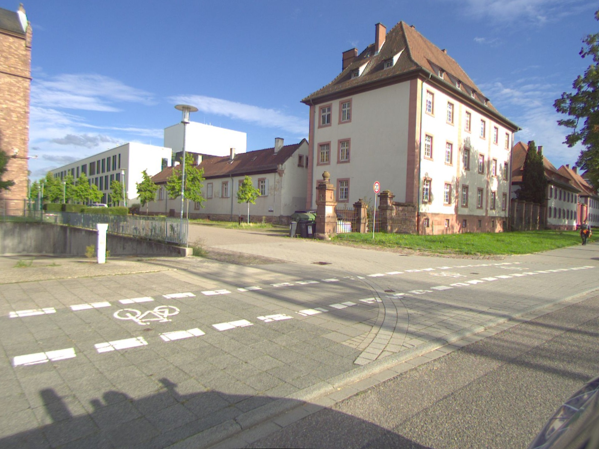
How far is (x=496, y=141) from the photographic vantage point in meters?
39.5

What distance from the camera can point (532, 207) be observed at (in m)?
50.6

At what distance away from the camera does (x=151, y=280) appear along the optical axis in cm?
724

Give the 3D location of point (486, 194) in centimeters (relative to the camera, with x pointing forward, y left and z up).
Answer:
(3799, -1840, 290)

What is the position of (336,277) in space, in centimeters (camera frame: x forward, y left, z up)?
(864, -84, -117)

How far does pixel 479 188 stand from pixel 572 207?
144 feet

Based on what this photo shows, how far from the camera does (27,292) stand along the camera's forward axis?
18.8 feet

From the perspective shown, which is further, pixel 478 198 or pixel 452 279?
pixel 478 198

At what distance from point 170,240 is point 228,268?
14.5 feet

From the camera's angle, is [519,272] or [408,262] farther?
[408,262]

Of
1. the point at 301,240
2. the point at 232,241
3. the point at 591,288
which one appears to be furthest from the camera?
the point at 301,240

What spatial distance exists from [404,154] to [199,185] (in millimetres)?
24366

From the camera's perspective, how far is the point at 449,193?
3238 centimetres

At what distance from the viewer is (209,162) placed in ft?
171

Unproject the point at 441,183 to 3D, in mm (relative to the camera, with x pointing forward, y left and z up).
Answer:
(30828, -11454, 3212)

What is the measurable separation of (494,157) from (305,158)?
19292 millimetres

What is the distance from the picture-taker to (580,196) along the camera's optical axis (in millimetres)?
72733

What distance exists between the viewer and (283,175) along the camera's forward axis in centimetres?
3782

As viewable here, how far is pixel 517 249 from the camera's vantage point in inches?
670

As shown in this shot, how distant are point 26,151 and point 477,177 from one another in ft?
144

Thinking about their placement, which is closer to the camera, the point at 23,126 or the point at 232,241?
the point at 232,241

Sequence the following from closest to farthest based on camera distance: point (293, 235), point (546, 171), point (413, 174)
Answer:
point (293, 235), point (413, 174), point (546, 171)

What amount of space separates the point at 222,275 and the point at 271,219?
30.7m
